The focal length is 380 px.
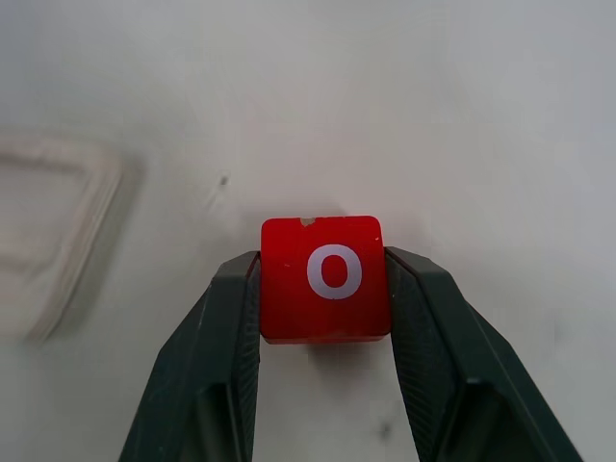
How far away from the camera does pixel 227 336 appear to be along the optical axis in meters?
0.064

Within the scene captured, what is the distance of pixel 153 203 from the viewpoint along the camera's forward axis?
133 mm

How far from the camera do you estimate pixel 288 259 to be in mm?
95

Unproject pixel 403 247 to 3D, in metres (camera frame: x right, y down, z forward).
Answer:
(0.032, 0.005, 0.121)

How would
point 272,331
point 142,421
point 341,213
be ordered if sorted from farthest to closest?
point 341,213 → point 272,331 → point 142,421

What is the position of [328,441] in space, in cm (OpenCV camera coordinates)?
(0.7, 5.5, 9.8)

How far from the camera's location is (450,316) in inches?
2.59

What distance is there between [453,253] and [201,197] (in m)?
0.086

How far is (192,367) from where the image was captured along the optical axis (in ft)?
0.199

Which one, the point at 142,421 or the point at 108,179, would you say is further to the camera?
the point at 108,179

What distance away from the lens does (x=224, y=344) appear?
6.3 centimetres

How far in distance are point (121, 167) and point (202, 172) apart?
0.030 metres

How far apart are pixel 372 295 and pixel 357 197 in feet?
0.152

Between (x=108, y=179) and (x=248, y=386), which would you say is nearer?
(x=248, y=386)

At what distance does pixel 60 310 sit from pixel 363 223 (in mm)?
98

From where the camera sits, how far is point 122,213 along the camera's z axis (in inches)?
5.17

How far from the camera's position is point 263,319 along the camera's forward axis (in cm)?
9.1

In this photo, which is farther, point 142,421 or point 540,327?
point 540,327

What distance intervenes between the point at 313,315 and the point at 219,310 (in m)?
0.029

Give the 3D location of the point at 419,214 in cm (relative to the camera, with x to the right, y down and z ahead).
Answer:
(3.8, -0.5, 12.5)

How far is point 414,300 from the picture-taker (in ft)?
0.241

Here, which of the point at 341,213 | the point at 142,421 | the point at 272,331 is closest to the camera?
the point at 142,421

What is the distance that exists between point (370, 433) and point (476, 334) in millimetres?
51
